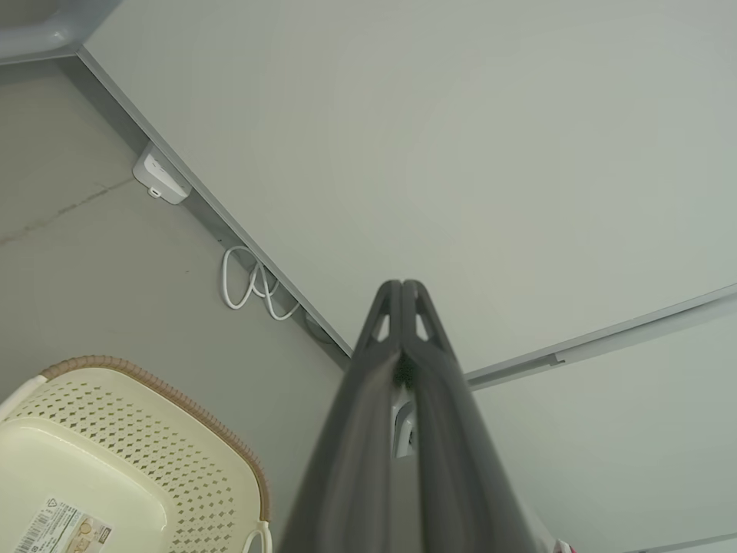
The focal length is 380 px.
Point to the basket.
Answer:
(151, 430)

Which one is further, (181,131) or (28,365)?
(181,131)

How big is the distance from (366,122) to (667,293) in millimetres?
674

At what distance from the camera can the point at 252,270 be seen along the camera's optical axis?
2.775 feet

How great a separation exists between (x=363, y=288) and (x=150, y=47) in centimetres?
53.5

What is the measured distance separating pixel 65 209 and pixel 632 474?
4.786 ft

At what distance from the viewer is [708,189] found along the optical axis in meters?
0.560

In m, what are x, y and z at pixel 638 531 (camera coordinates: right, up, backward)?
(0.939, -0.899, -1.195)

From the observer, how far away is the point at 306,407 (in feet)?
2.683

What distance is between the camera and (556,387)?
877mm

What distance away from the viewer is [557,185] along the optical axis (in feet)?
1.976

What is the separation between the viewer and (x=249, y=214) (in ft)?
2.388

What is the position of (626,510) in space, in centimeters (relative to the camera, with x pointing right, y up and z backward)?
(84.2, -77.2, -113.1)

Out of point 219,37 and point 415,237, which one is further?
point 415,237

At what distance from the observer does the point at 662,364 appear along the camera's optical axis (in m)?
0.780

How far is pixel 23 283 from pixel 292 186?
385mm

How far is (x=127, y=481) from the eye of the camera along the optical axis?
490 millimetres

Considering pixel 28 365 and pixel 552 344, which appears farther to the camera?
pixel 552 344
